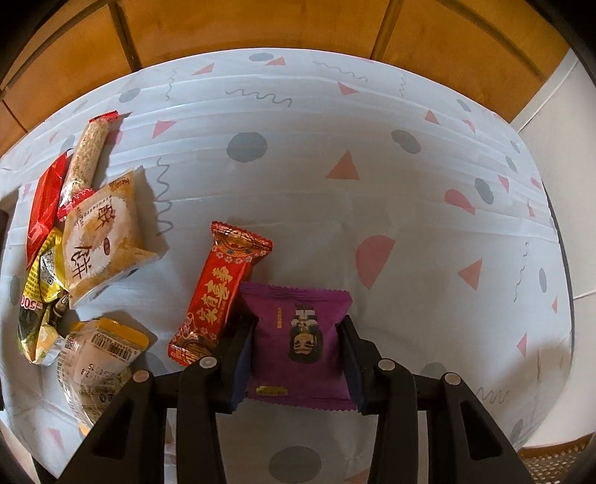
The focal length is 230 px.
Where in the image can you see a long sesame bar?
(88, 153)

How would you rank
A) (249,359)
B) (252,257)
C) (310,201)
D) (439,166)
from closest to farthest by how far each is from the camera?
(249,359)
(252,257)
(310,201)
(439,166)

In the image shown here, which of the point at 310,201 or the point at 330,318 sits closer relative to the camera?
the point at 330,318

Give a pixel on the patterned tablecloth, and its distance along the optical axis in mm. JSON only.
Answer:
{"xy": [335, 149], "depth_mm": 160}

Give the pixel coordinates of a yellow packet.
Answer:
[41,298]

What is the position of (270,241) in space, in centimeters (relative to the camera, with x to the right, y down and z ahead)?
(-1.4, -1.0, 12.3)

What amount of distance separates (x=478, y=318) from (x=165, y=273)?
0.735 feet

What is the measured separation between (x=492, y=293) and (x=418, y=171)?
124 mm

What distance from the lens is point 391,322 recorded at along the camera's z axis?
0.127 metres

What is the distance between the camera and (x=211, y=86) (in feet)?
0.570

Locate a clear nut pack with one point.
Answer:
(101, 361)

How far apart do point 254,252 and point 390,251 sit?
0.086m

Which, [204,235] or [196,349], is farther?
[204,235]

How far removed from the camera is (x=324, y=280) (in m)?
0.131

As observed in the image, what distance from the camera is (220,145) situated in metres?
0.151

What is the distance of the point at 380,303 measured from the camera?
13.0 cm

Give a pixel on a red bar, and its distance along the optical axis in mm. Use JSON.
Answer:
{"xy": [220, 290], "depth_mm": 108}

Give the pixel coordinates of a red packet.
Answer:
(45, 209)

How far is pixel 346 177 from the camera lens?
15.3 centimetres

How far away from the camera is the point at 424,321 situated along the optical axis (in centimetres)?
12.9

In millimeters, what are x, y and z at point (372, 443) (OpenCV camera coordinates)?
(47, 113, 102)

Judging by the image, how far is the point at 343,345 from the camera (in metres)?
0.099
